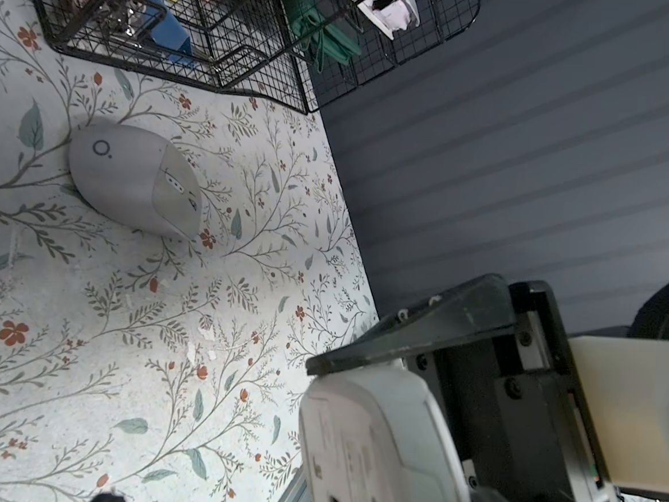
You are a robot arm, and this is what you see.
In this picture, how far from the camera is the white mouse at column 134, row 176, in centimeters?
Estimated at 26.5 cm.

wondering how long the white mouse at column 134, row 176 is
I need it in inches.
close to 3.7 in

